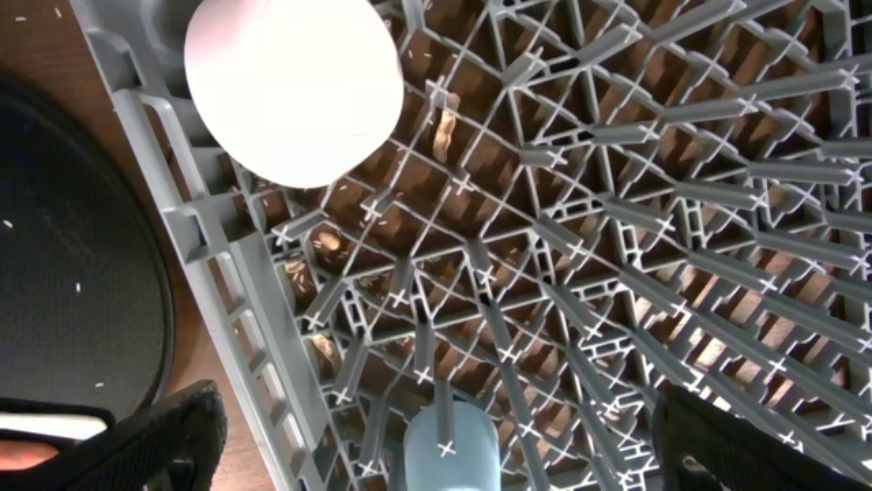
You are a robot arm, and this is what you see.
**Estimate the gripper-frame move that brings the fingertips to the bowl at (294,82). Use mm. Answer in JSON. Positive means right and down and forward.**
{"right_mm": -67, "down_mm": -54, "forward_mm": 154}

